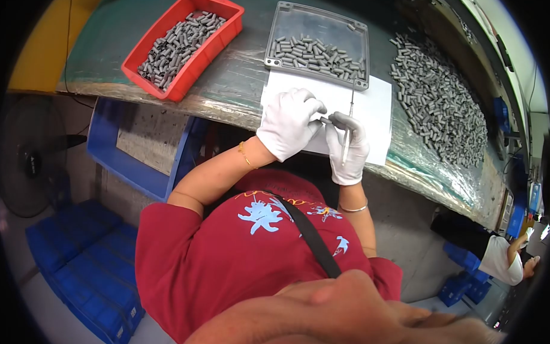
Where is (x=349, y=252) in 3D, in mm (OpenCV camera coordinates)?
(103, 111, 221)

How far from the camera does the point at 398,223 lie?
1.39m

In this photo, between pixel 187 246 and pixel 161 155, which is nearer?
pixel 187 246

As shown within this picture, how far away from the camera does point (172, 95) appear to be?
28.5cm

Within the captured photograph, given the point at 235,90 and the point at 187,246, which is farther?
the point at 235,90

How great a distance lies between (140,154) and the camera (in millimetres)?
707

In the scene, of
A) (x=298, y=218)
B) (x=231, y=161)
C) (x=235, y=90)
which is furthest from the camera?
(x=235, y=90)

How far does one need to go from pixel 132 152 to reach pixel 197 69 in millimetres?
693

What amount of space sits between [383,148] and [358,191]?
14.8cm

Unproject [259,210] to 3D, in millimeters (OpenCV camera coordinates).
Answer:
(-19, 48, 225)

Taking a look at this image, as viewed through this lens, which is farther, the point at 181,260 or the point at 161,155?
the point at 161,155

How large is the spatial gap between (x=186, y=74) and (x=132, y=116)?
0.68m

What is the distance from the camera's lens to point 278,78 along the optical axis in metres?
0.34

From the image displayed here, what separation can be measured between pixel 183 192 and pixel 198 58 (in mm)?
254

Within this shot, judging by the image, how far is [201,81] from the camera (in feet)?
1.11

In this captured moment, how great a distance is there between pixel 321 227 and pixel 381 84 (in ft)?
1.21

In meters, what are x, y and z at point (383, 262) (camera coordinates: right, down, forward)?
(0.186, 0.155, 0.248)

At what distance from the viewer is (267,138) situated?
0.900 feet

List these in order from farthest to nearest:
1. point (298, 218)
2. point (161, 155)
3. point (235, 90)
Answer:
point (161, 155) > point (235, 90) > point (298, 218)

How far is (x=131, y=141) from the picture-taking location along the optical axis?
704 mm

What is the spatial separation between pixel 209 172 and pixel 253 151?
8.8 centimetres

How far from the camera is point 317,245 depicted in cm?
22.0

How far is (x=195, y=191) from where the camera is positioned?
0.30 metres
